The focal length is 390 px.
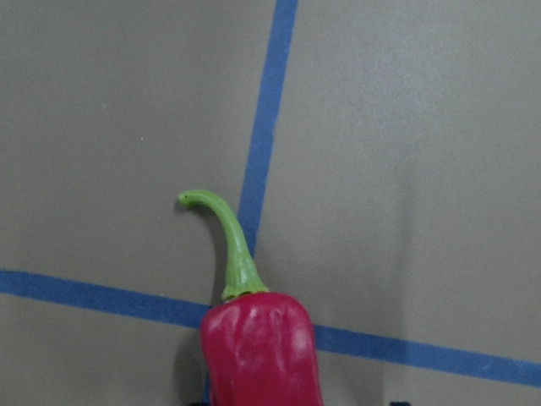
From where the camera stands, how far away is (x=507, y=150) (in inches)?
7.00

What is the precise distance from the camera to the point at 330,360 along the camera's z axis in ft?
0.527

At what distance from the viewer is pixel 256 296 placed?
139 mm

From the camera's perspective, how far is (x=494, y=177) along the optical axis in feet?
0.576

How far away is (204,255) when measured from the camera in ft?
0.537

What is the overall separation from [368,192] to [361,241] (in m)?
0.022

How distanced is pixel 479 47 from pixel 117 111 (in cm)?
16.8

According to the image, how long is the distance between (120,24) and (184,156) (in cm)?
6.7

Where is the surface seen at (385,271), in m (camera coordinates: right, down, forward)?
(0.049, 0.028, 0.167)

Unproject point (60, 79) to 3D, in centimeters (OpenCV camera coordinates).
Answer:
(-9.1, -5.5, 17.0)

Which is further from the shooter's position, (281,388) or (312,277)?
(312,277)

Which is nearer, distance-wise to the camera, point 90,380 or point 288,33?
point 90,380

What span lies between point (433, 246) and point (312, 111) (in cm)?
7.9

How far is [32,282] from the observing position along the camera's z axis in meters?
0.158

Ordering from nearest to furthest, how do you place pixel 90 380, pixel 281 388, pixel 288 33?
1. pixel 281 388
2. pixel 90 380
3. pixel 288 33

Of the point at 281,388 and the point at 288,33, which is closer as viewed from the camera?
the point at 281,388

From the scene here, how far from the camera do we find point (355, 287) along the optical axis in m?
0.165

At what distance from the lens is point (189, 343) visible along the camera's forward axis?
0.159 meters

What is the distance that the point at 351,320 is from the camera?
16.3 centimetres

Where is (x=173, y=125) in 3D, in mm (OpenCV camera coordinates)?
(-42, -34, 170)

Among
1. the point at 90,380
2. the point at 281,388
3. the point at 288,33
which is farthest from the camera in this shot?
the point at 288,33

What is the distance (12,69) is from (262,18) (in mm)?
112

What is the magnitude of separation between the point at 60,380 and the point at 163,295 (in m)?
0.051
